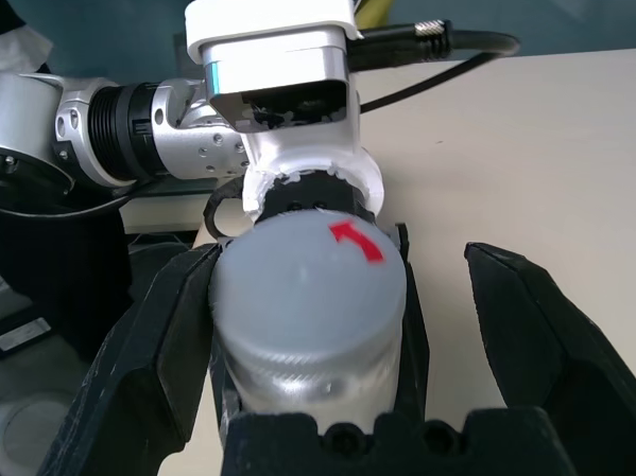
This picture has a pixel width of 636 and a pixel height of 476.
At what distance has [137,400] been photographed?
0.07 meters

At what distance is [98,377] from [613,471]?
0.09 meters

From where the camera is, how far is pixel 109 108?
0.22 metres

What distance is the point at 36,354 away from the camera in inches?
37.82

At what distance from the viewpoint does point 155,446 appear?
0.264ft

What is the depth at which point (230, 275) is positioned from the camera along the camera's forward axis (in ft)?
0.36

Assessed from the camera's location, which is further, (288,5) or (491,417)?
(288,5)

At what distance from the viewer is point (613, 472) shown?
0.07 m

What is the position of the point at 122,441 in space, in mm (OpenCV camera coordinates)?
(-34, 35, 71)

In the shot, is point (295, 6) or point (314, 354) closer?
point (314, 354)

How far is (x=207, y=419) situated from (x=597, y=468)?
8.50 inches

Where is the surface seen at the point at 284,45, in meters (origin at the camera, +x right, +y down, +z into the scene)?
(-0.011, -0.063, 0.134)

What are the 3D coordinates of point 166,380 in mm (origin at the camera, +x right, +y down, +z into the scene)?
(-28, 27, 78)

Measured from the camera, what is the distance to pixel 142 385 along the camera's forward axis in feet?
0.24

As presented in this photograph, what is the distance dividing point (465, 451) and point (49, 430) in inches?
17.85

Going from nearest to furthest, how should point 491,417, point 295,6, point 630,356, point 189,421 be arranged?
point 491,417, point 189,421, point 295,6, point 630,356

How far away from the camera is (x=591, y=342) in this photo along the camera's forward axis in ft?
0.25

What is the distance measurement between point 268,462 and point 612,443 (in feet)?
0.18

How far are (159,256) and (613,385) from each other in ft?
3.79

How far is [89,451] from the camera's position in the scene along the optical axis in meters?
0.06

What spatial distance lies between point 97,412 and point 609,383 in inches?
3.33

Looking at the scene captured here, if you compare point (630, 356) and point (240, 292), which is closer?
point (240, 292)

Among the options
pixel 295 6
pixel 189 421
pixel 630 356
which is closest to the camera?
pixel 189 421
